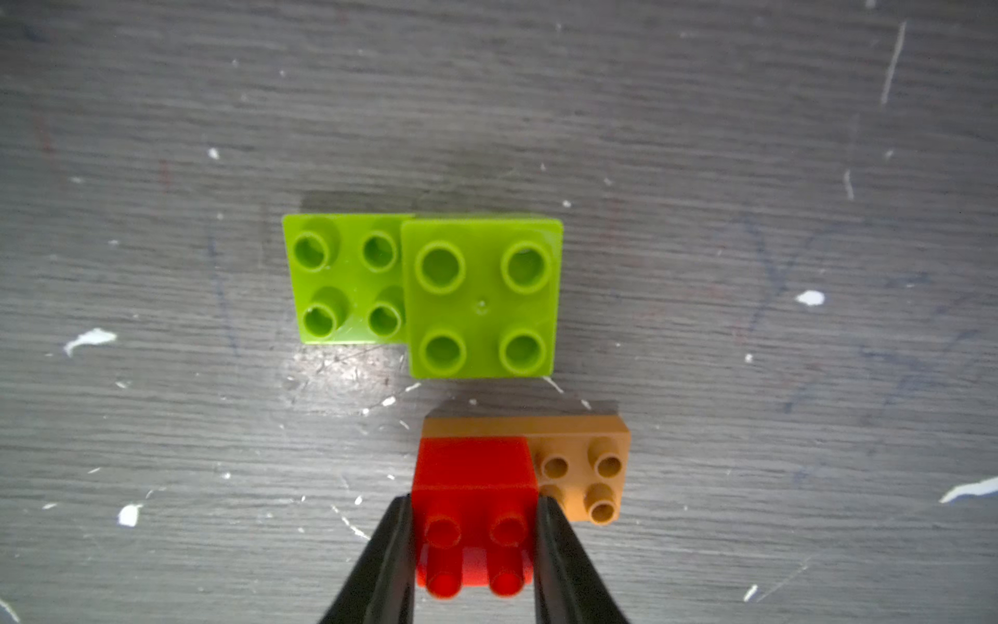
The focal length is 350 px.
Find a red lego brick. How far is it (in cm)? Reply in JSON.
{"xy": [476, 477], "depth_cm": 8.5}
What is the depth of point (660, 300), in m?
0.098
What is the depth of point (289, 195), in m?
0.089
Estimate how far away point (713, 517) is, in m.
0.122
